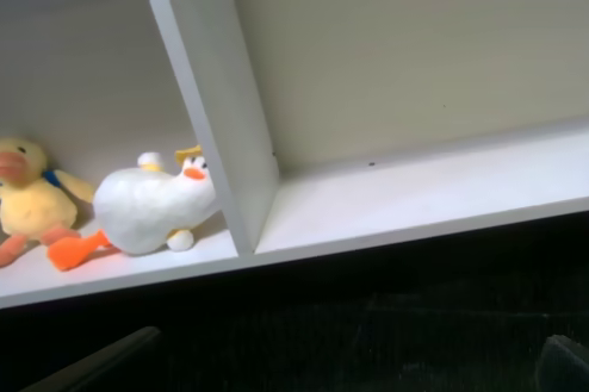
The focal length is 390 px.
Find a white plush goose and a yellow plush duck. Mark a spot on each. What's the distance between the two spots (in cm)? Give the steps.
White plush goose: pixel (153, 209), depth ≈ 31.9 cm
Yellow plush duck: pixel (22, 197), depth ≈ 38.5 cm
Gap in the image plane ≈ 16.6 cm
Depth gap = 38.5 - 31.9 = 6.6 cm
Straight-line distance = sqrt(gap in the image plane^2 + depth gap^2) = sqrt(16.6^2 + 6.6^2) = 17.9 cm
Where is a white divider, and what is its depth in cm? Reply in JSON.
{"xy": [218, 119], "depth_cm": 29.3}
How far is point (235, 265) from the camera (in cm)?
32.1
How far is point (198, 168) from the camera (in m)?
0.319
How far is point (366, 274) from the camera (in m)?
0.412
